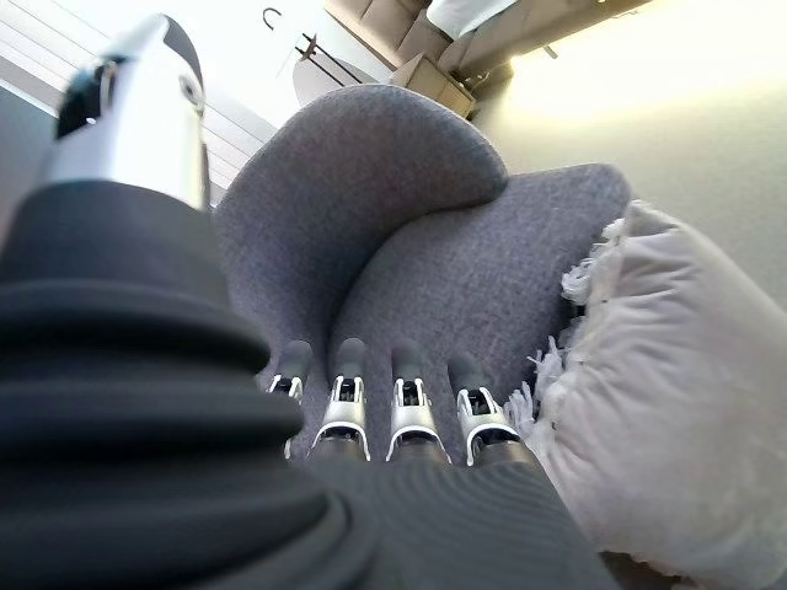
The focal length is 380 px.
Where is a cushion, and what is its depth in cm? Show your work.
Pixel: (669, 392)
Edges: (635, 558), (740, 270)
Apparent size = sqrt((740 - 635)^2 + (558 - 270)^2) = 307 px
Actual size: about 32.3 cm
Distance = focal length * actual size / apparent size = 380 * 32.3 / 307 = 40.0 cm
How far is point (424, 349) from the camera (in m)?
0.617
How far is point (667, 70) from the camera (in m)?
1.070
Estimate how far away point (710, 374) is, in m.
0.394
